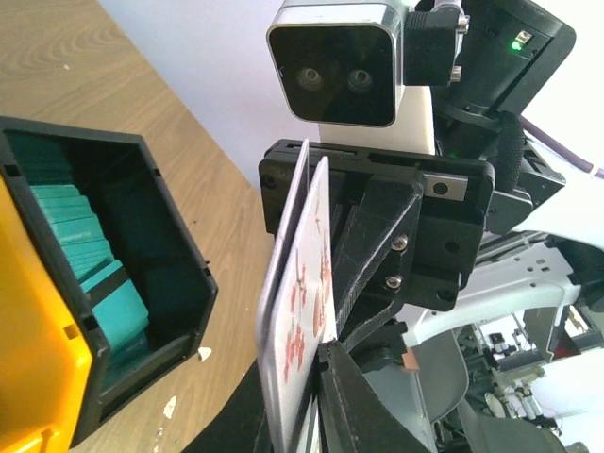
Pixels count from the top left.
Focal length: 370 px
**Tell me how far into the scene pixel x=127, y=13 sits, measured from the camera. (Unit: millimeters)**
519

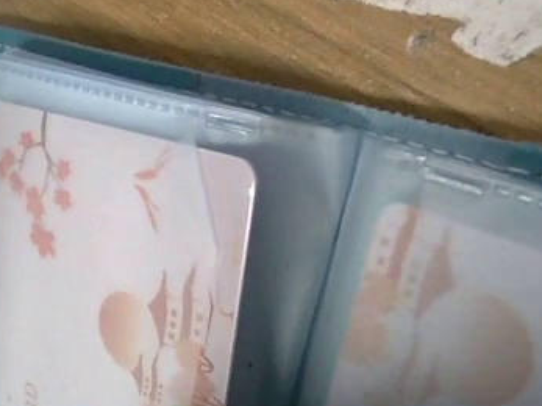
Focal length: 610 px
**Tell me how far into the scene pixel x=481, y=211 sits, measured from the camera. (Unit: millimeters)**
70

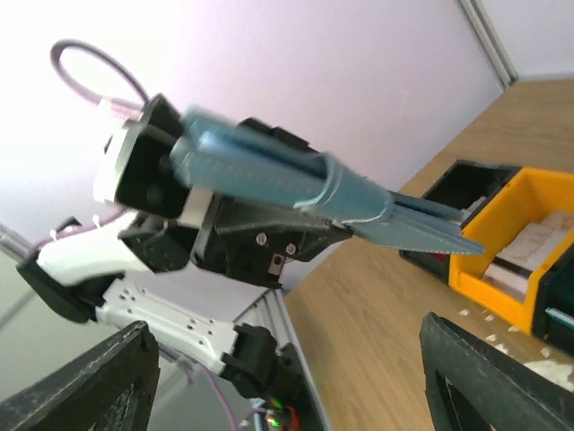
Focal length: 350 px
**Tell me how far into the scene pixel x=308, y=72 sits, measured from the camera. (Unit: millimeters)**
716

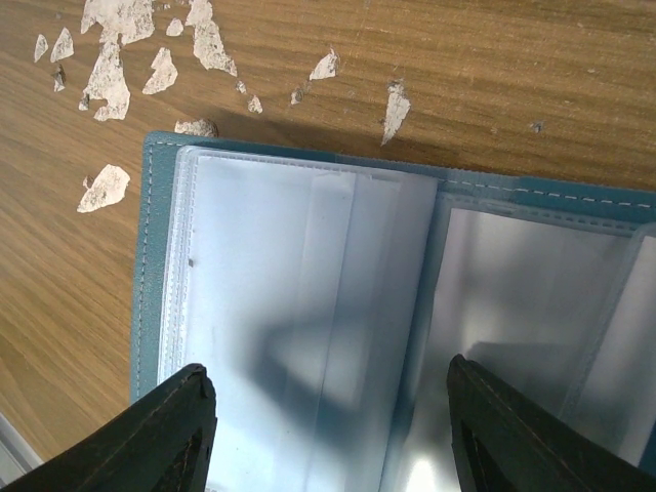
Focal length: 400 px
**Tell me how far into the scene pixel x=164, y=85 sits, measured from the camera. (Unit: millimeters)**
138

